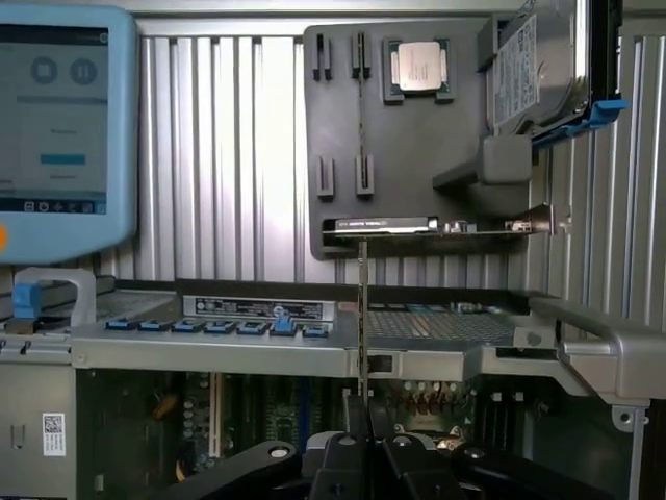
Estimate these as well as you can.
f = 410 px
Q: Which is closer to where the photo was taken from, the surface at x=582, y=469 or the surface at x=470, y=73?
A: The surface at x=582, y=469
Q: Estimate depth: the surface at x=42, y=438.
A: 23.7 centimetres
Q: farther from camera: the surface at x=131, y=367 or the surface at x=255, y=250?
A: The surface at x=255, y=250
Q: What's the camera's distance to the surface at x=262, y=97?
A: 38.9 centimetres
Q: Guess how far the surface at x=96, y=386 is from the lens.
A: 25.6 centimetres
Q: Tell me the distance between the surface at x=255, y=250 and the surface at x=262, y=97.
A: 14.6 centimetres
